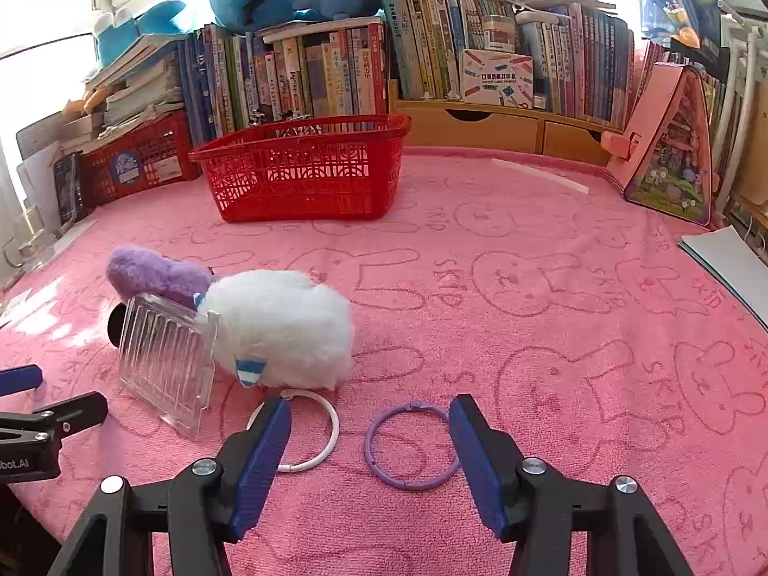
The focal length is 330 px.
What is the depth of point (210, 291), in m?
0.153
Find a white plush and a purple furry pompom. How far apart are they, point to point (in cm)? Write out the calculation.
White plush: at (284, 320), depth: about 14.0 cm
Purple furry pompom: at (133, 269), depth: about 15.1 cm
Difference across the image: about 9.9 cm
Depth difference = 15.1 - 14.0 = 1.1 cm
Total distance = sqrt(difference across the image^2 + depth difference^2) = sqrt(9.9^2 + 1.1^2) = 10.0 cm
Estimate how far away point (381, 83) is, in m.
0.428
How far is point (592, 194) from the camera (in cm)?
35.7
